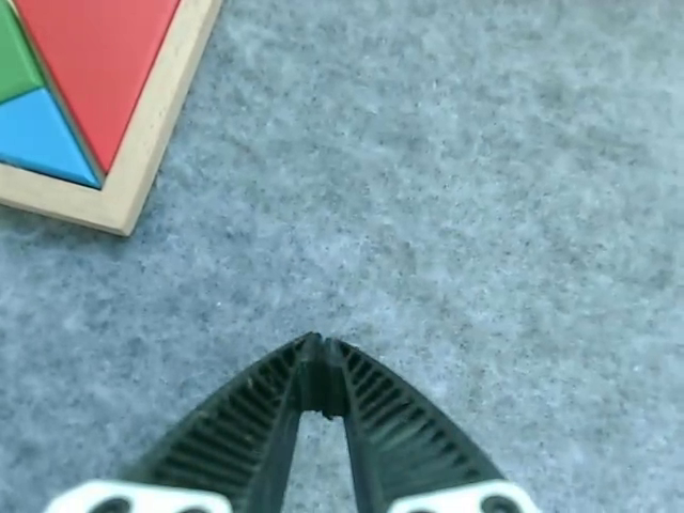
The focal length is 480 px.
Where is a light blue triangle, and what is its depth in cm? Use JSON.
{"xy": [39, 143], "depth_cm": 13.9}
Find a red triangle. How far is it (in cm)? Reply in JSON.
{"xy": [96, 45], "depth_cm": 14.9}
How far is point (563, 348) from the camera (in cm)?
15.4
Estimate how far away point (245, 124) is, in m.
0.159
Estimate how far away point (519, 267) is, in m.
0.158
